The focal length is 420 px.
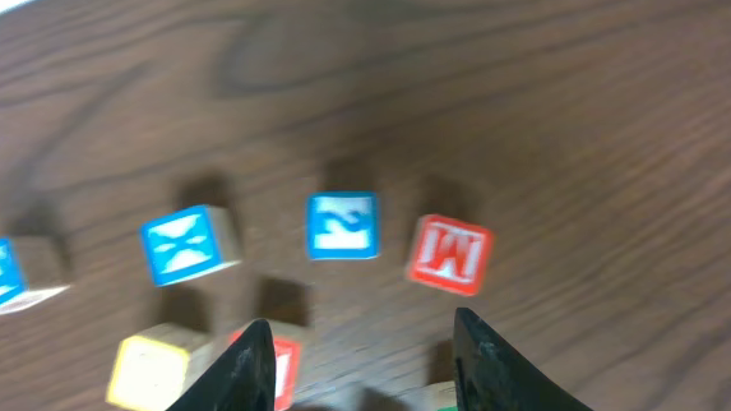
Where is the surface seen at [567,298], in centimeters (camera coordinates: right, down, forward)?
(10.2, 4.7, 21.3)

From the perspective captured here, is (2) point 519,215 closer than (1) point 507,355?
No

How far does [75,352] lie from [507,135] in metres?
0.259

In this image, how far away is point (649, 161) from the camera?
0.715ft

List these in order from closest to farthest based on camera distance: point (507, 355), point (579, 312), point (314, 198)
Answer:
1. point (507, 355)
2. point (314, 198)
3. point (579, 312)

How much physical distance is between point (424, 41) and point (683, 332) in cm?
19.9

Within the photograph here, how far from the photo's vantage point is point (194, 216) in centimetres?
19.0

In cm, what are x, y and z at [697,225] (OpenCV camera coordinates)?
(16.9, 1.0, 21.4)

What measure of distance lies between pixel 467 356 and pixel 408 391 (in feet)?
0.468

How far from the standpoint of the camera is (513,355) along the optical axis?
0.072 metres

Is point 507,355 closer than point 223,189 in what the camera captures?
Yes

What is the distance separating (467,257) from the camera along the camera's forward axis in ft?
0.606

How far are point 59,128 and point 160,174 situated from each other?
67mm

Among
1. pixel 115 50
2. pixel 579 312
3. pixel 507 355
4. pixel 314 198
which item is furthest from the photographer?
pixel 115 50

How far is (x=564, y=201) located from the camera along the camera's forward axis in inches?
8.56

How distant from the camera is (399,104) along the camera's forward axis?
0.225 meters

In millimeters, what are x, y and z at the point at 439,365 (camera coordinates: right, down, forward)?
(37, 81, 211)

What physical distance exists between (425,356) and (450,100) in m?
0.135

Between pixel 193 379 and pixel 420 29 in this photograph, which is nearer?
pixel 193 379

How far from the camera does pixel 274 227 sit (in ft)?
0.722

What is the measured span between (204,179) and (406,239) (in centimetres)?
11.4

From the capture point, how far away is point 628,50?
0.224 meters

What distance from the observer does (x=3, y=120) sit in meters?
0.230
